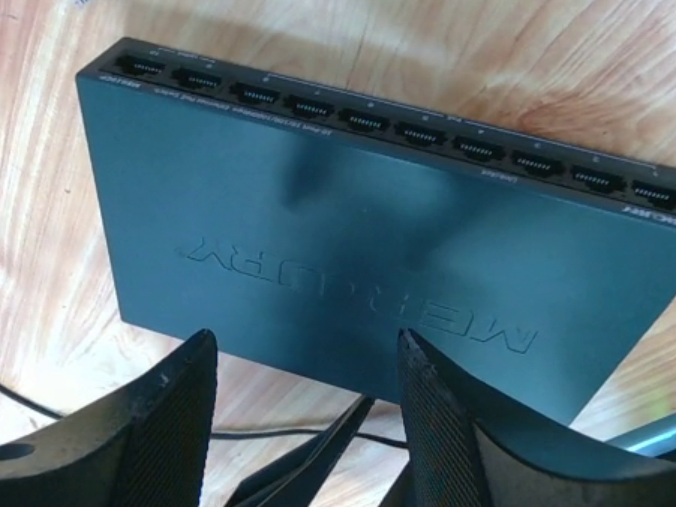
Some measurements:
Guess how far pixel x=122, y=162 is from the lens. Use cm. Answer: From the lens, pixel x=122, y=162 is about 15.9cm away.
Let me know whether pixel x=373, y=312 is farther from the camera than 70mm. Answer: Yes.
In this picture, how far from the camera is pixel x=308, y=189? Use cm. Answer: Pixel x=308, y=189 appears at a camera distance of 15.0cm.
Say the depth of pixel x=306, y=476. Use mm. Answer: From the viewpoint of this photo, pixel x=306, y=476 is 211mm away.
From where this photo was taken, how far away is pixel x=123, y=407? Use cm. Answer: In this image, the depth of pixel x=123, y=407 is roughly 8.9cm.
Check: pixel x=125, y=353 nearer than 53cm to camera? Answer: Yes.
